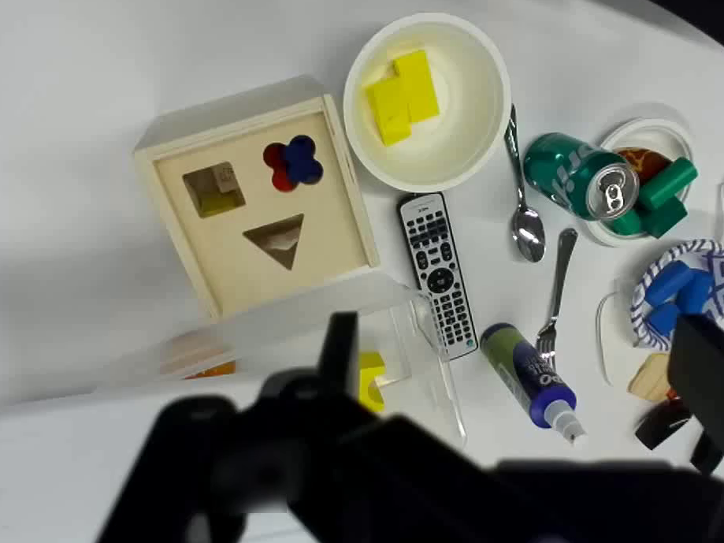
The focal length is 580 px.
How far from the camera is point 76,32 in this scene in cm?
48.4

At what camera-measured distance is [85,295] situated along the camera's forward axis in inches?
22.50

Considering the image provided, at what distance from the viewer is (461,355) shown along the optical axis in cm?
66.7

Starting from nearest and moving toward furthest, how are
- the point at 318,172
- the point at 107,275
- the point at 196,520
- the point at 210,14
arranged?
1. the point at 196,520
2. the point at 318,172
3. the point at 210,14
4. the point at 107,275

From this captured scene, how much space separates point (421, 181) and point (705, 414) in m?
0.42

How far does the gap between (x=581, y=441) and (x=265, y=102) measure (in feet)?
1.35

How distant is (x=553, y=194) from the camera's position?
56.2 cm

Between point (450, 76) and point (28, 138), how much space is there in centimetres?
37.4

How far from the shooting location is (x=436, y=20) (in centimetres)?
49.1

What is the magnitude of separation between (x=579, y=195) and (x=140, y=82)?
39.3 cm

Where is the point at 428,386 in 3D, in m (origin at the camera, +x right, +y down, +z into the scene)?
(0.072, 0.124, 0.618)

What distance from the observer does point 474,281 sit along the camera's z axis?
0.65 metres

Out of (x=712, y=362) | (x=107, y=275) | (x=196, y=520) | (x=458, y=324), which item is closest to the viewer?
(x=196, y=520)

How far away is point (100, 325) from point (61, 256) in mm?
76

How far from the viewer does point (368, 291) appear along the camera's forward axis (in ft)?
1.98

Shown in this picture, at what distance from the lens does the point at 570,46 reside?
56.3 centimetres

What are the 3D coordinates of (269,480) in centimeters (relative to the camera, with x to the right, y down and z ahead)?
(-1.8, 4.1, 11.6)

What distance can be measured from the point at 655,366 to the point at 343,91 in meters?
0.54

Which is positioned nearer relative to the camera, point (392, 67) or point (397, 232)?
point (392, 67)

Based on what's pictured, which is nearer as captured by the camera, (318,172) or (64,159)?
(318,172)

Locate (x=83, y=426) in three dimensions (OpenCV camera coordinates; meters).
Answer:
(-0.231, 0.129, 0.501)

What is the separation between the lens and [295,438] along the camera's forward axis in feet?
0.35

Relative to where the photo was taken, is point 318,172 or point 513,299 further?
point 513,299
